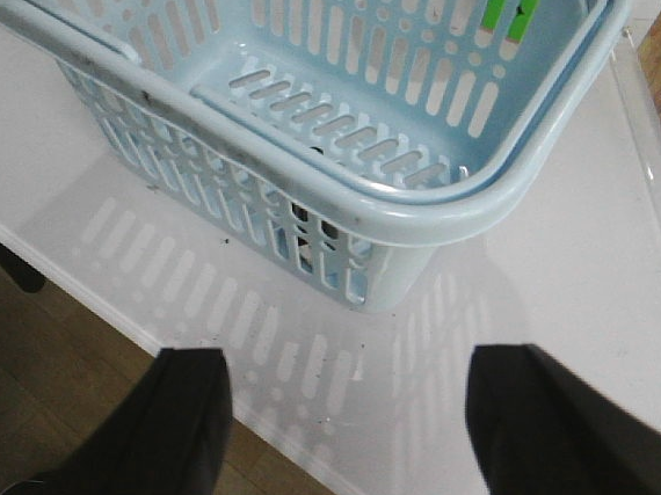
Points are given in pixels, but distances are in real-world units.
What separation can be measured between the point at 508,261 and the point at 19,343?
1.150 meters

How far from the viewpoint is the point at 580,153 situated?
18.77 inches

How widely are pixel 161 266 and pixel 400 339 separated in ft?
0.581

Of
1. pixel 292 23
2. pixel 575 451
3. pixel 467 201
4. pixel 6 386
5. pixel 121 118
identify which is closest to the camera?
pixel 575 451

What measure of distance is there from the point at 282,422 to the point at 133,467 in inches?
11.64

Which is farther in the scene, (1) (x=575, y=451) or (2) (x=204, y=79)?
(2) (x=204, y=79)

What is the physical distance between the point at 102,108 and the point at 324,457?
0.842ft

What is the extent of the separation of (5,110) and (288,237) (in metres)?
0.292

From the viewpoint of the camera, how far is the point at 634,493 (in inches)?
2.71

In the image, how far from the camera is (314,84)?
1.609 feet

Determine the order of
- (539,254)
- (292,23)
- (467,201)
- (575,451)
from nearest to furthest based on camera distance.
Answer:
(575,451)
(467,201)
(539,254)
(292,23)

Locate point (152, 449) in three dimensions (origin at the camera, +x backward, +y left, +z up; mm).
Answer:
(-83, 25, -29)

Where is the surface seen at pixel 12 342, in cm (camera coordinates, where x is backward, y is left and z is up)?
(-123.6, 67.6, -20.1)

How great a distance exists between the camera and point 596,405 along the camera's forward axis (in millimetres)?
85

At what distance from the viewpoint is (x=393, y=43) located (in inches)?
16.62

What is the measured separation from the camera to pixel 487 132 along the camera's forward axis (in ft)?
1.385

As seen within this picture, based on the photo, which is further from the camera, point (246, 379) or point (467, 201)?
point (246, 379)

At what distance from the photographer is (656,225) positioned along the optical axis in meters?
0.446

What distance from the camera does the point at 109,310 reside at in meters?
0.395

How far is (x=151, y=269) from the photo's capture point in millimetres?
410

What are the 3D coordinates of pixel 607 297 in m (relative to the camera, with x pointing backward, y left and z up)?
(-0.415, -0.200, -0.036)

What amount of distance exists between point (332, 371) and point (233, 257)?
109 millimetres

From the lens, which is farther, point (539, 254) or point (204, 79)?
point (204, 79)
